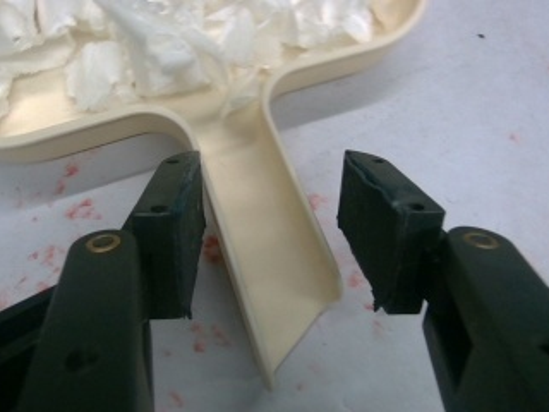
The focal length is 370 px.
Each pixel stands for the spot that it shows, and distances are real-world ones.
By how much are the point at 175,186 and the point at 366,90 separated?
0.089 m

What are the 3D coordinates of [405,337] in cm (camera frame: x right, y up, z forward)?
(4.2, -4.2, 12.1)

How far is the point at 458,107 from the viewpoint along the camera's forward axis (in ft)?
0.476

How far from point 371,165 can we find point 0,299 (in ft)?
0.376

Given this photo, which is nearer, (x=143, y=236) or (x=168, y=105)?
(x=143, y=236)

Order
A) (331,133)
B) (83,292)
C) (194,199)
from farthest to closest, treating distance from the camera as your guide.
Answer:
(331,133), (194,199), (83,292)

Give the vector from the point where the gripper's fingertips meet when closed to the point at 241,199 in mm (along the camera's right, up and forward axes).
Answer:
(-10, -3, 17)

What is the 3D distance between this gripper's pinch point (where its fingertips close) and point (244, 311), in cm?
3.9

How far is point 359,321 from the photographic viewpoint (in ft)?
0.394

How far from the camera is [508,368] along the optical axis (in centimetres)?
5.2

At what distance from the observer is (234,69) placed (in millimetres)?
124

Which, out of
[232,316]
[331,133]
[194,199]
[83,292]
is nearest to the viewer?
[83,292]

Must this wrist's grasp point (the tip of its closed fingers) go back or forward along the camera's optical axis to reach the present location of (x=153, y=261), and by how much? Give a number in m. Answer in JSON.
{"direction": "back", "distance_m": 0.031}

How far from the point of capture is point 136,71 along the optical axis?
0.116 meters

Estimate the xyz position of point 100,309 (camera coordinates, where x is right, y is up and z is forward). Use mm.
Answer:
(-27, -16, 57)

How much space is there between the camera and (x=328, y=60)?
0.399 feet

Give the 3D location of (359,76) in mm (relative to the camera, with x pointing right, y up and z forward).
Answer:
(32, 49, 143)

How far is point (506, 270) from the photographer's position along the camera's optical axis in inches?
2.68

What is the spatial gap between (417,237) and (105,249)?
0.063 meters

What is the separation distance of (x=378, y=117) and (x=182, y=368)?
10.8 centimetres

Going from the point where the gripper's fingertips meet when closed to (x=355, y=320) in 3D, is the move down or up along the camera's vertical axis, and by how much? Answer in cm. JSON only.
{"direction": "down", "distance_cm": 4.1}

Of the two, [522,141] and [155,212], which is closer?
[155,212]

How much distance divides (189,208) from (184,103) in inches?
2.32

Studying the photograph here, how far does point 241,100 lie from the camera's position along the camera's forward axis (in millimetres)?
131

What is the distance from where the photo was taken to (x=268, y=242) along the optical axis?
12.2 cm

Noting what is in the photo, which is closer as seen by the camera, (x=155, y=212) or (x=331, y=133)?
(x=155, y=212)
